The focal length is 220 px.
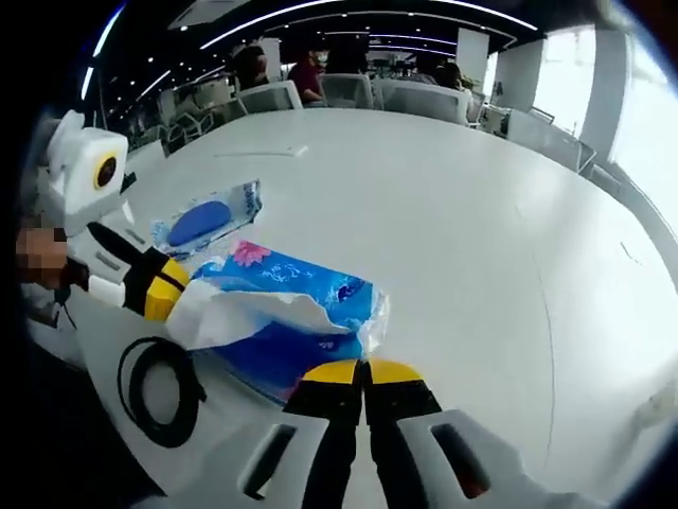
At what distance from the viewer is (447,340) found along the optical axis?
0.600ft

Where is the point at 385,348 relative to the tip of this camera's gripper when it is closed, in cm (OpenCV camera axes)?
(1.4, 2.0, 5.2)

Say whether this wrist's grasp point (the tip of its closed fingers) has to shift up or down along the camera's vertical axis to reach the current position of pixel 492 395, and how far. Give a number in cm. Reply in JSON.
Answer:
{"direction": "down", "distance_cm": 6.4}

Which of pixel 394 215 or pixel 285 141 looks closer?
pixel 394 215

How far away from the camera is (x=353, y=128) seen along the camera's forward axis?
2.077 ft

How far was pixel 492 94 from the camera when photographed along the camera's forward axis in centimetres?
298.2

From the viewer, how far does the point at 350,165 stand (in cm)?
41.7

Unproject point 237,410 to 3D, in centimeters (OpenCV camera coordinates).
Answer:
(-9.6, 12.4, 13.4)

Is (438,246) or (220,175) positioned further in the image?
(220,175)

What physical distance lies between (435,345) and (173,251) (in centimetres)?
34.6

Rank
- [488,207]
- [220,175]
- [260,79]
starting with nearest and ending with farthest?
[488,207] < [220,175] < [260,79]

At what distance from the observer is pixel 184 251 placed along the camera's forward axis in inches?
9.56

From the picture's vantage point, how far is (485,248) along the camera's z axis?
0.266m

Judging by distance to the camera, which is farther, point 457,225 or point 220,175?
point 220,175

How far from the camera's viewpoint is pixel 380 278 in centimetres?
22.9

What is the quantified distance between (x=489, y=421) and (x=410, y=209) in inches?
11.17

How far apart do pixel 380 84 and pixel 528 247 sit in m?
1.026

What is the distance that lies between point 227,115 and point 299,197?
4236 mm

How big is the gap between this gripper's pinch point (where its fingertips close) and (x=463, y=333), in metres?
0.109

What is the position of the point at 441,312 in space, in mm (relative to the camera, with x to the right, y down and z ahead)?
(83, 52, 203)

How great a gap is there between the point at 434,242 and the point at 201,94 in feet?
17.310

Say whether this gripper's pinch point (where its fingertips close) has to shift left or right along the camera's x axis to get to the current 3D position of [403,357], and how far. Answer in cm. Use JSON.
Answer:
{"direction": "right", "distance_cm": 2.8}

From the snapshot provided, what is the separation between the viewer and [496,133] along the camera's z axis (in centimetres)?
201.1

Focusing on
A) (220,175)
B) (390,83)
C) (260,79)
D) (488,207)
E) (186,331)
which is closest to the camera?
(186,331)

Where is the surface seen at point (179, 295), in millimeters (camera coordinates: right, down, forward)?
(-135, 28, 132)

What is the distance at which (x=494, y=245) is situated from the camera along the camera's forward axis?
10.67 inches

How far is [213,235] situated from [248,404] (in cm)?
22.4
